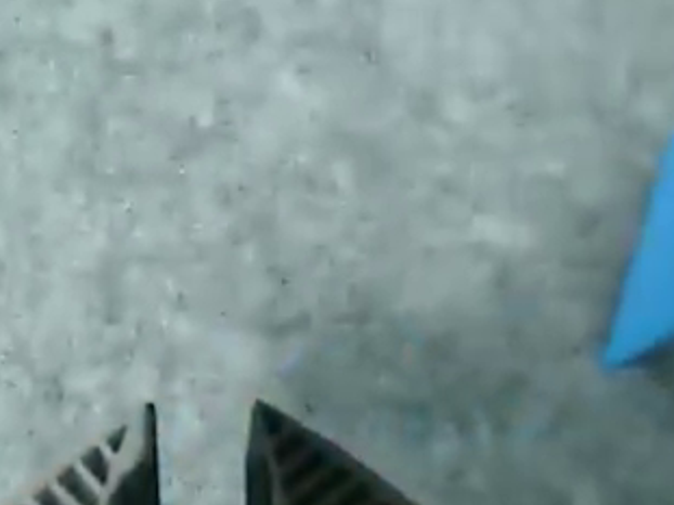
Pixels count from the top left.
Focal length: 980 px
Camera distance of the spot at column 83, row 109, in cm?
~15.0cm

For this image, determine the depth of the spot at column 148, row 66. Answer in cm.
~15.0cm

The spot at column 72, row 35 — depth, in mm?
~152mm

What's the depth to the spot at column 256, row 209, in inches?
~5.7in

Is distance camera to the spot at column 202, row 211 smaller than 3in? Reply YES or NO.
NO

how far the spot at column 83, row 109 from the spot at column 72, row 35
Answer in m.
~0.012m

